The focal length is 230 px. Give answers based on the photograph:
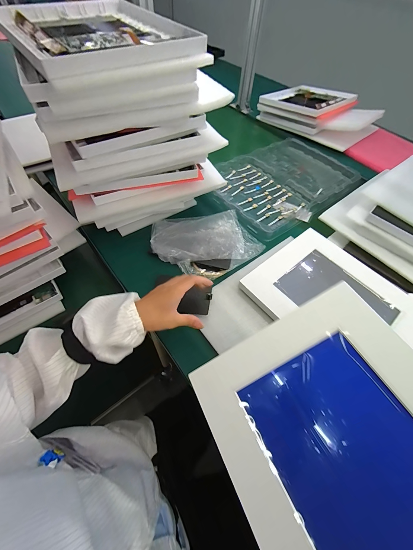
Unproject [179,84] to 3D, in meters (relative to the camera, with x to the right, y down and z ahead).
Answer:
(-0.043, -0.306, 0.370)

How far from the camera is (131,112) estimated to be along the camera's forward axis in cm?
36.3

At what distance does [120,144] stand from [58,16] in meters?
0.270

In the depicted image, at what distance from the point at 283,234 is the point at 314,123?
0.524 metres

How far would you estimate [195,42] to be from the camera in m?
0.355

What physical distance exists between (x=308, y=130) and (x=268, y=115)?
7.13 inches

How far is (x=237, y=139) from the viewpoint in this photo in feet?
3.430

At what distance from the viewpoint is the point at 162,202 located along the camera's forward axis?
0.512 meters

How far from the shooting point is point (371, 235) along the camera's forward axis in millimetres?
538

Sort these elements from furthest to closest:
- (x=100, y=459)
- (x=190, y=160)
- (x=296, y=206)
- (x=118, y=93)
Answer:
1. (x=296, y=206)
2. (x=190, y=160)
3. (x=100, y=459)
4. (x=118, y=93)

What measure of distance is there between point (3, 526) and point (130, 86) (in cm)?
49.7

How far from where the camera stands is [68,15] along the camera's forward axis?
437 millimetres

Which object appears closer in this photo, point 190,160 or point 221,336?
point 221,336

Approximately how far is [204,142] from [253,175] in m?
0.305

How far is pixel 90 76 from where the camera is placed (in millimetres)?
306

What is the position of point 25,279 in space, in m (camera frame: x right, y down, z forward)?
(-0.374, 0.009, 0.477)

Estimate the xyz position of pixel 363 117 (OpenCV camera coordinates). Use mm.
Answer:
(549, -551, 807)

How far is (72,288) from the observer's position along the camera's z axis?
0.530 metres

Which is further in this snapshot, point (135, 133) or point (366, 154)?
point (366, 154)

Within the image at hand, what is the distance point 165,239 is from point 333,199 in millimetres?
504

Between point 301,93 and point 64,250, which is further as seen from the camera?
point 301,93

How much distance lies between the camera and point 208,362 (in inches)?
12.61

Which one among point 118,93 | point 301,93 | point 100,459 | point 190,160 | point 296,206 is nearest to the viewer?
point 118,93
